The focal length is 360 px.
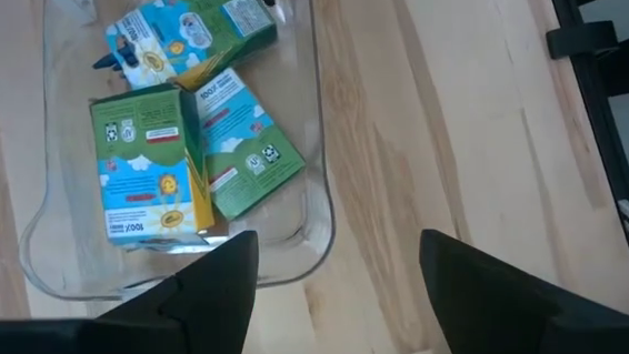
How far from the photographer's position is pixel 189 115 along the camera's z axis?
24.8cm

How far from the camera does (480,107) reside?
314 mm

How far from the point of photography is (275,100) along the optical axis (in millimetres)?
310

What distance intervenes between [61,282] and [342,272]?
0.757 ft

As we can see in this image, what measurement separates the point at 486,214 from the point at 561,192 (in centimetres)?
7.0

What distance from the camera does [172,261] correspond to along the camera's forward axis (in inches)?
11.55

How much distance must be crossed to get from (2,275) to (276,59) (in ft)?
0.95

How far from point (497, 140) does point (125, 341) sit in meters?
0.33

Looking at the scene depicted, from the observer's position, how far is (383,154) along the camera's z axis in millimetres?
308

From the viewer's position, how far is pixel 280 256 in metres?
0.30

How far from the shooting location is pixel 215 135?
0.896 ft

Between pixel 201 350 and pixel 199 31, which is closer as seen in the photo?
pixel 201 350

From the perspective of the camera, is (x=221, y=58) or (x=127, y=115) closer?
(x=127, y=115)

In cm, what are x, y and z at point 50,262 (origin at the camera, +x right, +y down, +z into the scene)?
(-21.7, 7.0, 29.0)

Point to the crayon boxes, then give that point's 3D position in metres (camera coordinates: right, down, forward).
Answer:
(181, 145), at (-0.088, -0.021, 0.239)

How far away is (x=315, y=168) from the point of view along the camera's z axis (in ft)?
1.00

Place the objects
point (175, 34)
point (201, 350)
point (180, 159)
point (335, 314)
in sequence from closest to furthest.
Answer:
point (201, 350) < point (180, 159) < point (175, 34) < point (335, 314)

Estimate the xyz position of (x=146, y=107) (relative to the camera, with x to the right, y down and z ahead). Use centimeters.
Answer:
(-11.4, -4.7, 24.2)
